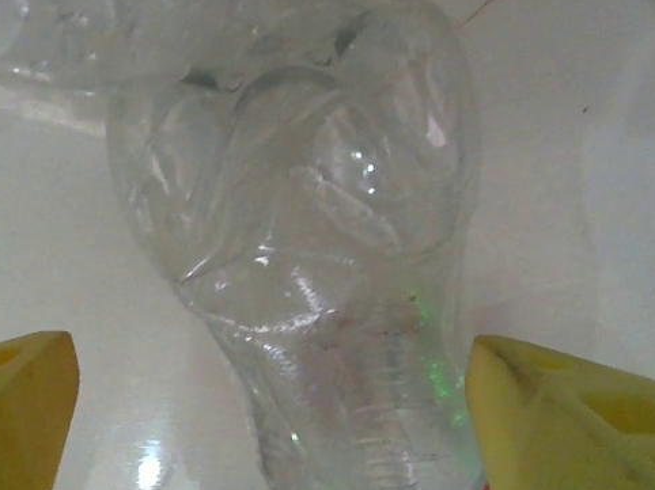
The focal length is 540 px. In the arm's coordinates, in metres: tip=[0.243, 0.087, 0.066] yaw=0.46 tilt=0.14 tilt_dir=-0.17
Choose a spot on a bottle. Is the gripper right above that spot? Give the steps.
Bottle: at (298, 175)
Spot straight below the gripper: (254, 220)
Offset right in the picture ≈ 0.011 m
Offset up in the picture ≈ 0.010 m
Picture right, in the arm's axes = (cos(yaw), sin(yaw)) = (cos(0.46), sin(0.46)) = (0.896, 0.444)
Picture up, in the arm's axes = (-sin(yaw), cos(yaw)) = (-0.444, 0.896)
Move = offset right × picture right + offset up × picture up = 0.011 × (0.896, 0.444) + 0.010 × (-0.444, 0.896) = (0.005, 0.014) m
New position = tip + move = (0.243, 0.087) + (0.005, 0.014) = (0.248, 0.101) m
Length of the move = √(0.005² + 0.014²) = 0.015 m
Lined up (within 0.02 m)? 0.015 < 0.02, so yes
